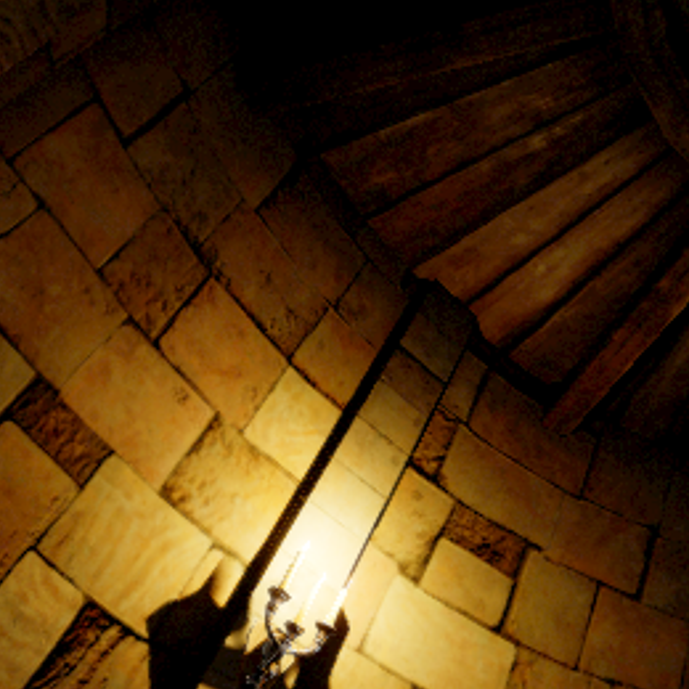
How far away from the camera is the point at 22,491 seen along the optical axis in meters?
4.30

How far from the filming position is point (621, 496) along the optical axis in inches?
249

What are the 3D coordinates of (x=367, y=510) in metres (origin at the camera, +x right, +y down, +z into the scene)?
(0.17, 1.06, 5.40)

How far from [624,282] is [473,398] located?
1447mm

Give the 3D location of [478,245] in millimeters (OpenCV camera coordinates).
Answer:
(1016, -726, 6208)

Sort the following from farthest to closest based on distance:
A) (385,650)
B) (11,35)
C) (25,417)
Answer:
(385,650), (25,417), (11,35)

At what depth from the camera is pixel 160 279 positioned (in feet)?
16.7

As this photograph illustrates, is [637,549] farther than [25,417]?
Yes

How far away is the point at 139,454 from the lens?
4.79 meters

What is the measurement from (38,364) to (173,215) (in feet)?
4.12

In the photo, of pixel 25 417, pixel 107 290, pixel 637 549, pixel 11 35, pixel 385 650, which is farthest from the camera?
pixel 637 549

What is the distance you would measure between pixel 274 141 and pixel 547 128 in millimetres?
1864

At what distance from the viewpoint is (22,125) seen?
4.42 metres

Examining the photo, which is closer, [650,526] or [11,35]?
[11,35]

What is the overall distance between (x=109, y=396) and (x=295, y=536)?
1.33 m

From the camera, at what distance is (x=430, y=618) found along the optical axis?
5372mm

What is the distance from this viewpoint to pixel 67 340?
459 cm

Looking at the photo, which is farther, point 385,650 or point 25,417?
point 385,650

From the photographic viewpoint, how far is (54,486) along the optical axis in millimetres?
4421

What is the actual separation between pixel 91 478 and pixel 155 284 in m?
1.16

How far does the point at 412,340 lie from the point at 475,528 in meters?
1.44

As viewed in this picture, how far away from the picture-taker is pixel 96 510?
14.9 ft

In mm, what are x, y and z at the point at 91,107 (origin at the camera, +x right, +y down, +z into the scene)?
(-1294, -1241, 4768)
